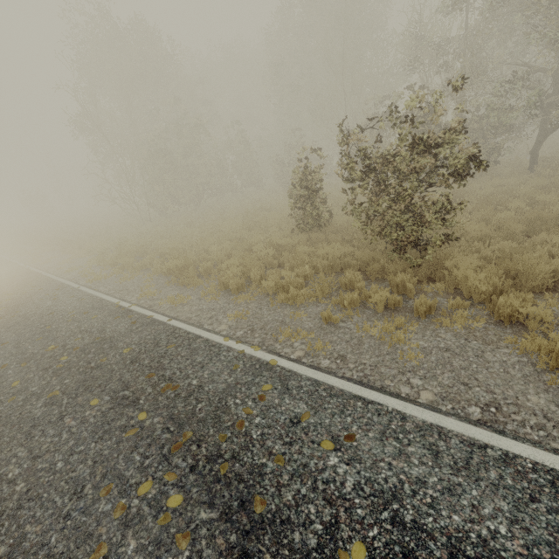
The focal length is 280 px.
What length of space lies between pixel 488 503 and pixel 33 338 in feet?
28.7

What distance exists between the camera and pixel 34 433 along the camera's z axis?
390cm

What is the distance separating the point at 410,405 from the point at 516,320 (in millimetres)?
2809

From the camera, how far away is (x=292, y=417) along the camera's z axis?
11.4ft

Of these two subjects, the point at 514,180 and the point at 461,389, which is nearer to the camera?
the point at 461,389

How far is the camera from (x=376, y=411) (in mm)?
3389

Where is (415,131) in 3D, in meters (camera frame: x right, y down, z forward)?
(5.68, -6.19, 11.70)

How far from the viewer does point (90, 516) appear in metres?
2.78

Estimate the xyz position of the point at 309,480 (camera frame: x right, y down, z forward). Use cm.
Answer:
(30, 199, 276)

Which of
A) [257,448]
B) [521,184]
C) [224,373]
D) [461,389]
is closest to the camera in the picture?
[257,448]

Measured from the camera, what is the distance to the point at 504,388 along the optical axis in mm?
3566

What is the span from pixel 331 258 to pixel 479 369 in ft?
15.2

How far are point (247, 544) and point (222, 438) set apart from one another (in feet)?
3.65

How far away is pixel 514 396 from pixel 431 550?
2228mm

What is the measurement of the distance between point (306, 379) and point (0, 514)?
3.66m

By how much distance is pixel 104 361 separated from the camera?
17.2 feet

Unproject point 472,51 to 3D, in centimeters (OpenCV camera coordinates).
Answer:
(894, -1060, 1297)

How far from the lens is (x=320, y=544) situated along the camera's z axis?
2293mm

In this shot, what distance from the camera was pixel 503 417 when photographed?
3.20 metres

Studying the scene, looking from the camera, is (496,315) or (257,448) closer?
(257,448)

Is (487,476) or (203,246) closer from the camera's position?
(487,476)

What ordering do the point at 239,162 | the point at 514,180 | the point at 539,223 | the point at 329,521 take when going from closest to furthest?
the point at 329,521 → the point at 539,223 → the point at 514,180 → the point at 239,162

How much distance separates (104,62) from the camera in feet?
71.3
